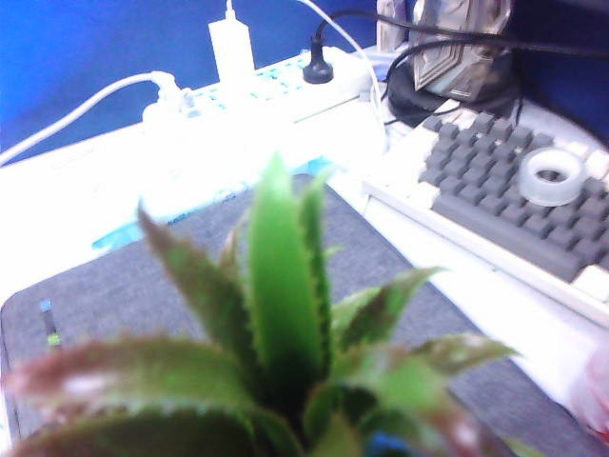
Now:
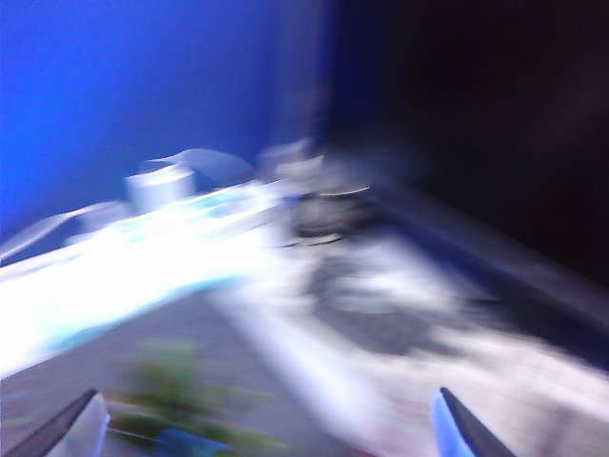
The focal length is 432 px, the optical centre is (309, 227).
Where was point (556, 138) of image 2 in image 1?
out of view
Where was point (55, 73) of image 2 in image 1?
out of view
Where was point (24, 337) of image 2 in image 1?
[65, 236]
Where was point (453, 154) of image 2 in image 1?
out of view
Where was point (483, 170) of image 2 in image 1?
out of view
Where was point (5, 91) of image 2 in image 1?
out of view
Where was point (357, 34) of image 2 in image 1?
out of view
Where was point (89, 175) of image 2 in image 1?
[134, 31]
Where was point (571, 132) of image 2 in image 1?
out of view
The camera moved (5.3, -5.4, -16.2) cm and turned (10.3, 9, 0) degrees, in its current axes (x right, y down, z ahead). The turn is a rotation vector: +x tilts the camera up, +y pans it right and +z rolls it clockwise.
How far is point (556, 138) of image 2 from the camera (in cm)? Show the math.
In image 1: out of view, so can't triangulate
Estimated depth ≈ 34.1 cm
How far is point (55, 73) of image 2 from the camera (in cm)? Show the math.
In image 1: out of view, so can't triangulate
Estimated depth ≈ 54.8 cm
